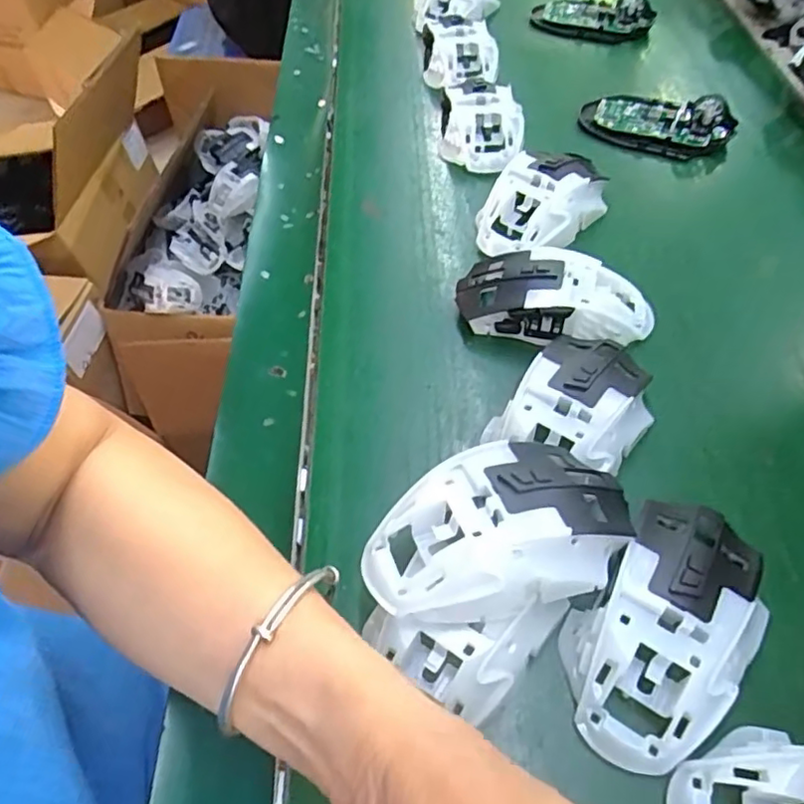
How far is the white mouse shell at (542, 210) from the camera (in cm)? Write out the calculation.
Edges: (478, 212), (606, 211)
Physical size ≈ 9.0 cm
Size in pixels = √((606 − 478)² + (212 − 211)²) = 128 px
Focal length ≈ 630 px
Depth = focal length × physical size / size in pixels = 630 × 9.0 / 128 = 44.3 cm
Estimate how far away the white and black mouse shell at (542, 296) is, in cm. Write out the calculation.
Edges: (455, 302), (648, 302)
Physical size ≈ 11.6 cm
Size in pixels = 648 − 455 = 193 px
Depth = focal length × physical size / size in pixels = 630 × 11.6 / 193 = 37.9 cm
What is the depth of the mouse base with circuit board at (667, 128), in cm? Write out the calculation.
Edges: (577, 124), (738, 122)
Physical size ≈ 12.9 cm
Size in pixels = √((738 − 577)² + (124 − 122)²) = 161 px
Depth = focal length × physical size / size in pixels = 630 × 12.9 / 161 = 50.5 cm
